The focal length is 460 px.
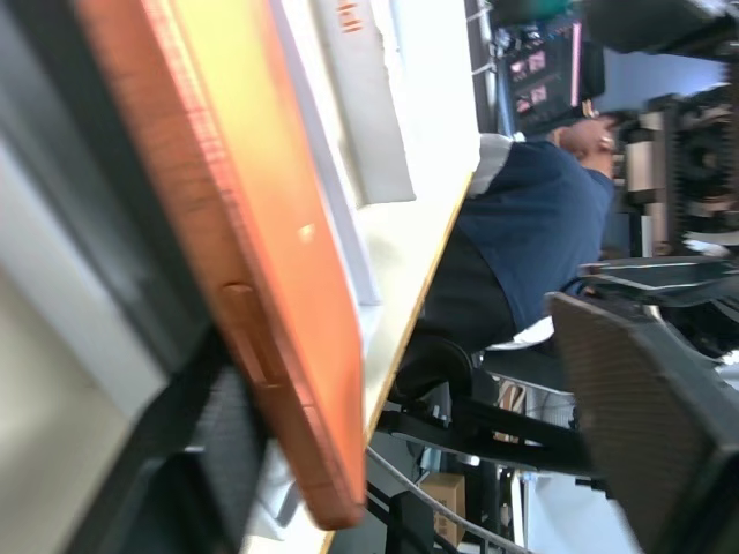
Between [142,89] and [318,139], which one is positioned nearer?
[142,89]

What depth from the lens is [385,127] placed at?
204mm

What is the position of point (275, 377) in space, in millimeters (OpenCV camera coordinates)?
(-14, 14, 65)

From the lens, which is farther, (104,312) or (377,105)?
(377,105)

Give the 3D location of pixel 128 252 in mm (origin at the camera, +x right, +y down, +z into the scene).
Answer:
(-44, -5, 83)

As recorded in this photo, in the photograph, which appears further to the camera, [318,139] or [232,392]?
[318,139]

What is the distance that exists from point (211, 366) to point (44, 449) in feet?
0.134

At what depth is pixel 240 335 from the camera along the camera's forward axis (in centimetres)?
6.2

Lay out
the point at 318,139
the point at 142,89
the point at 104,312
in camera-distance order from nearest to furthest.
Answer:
the point at 142,89 < the point at 104,312 < the point at 318,139

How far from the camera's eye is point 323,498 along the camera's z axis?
0.078m

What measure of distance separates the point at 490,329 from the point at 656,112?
71.8 centimetres

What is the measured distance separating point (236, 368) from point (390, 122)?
16.3cm

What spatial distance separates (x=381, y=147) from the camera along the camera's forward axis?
210 mm

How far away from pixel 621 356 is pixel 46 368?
0.096 metres

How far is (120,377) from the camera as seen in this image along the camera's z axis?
0.282ft

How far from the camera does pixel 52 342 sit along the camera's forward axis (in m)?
0.078

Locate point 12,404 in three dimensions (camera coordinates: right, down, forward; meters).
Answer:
(-0.058, 0.021, 0.073)

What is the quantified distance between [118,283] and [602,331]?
86mm

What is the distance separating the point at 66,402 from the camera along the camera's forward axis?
0.080 meters

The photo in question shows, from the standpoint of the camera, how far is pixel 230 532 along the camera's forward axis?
0.063 meters

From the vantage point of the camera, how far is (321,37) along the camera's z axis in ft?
0.608

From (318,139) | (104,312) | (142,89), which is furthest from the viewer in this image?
(318,139)
